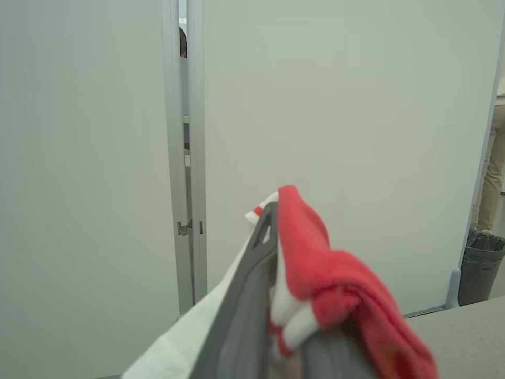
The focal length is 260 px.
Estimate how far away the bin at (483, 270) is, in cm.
101.8
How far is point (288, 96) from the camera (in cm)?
66.8
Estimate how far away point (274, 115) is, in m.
0.67
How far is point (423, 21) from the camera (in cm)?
74.1
